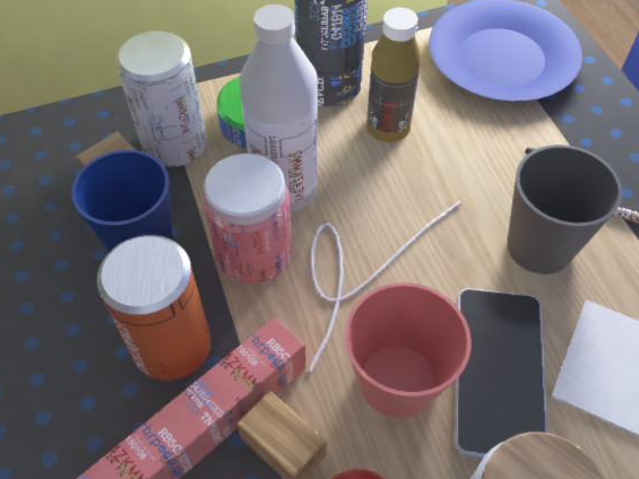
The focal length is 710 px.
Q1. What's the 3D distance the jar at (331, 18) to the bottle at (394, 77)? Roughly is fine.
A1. Roughly 8 cm.

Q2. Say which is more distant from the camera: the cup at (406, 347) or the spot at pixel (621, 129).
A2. The spot at pixel (621, 129) is the more distant one.

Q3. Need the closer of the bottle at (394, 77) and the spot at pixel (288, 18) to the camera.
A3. That's the spot at pixel (288, 18).

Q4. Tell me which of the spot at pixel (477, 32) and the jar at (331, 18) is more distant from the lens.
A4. It would be the spot at pixel (477, 32).

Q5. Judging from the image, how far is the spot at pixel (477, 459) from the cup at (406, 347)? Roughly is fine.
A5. I get 10 cm.

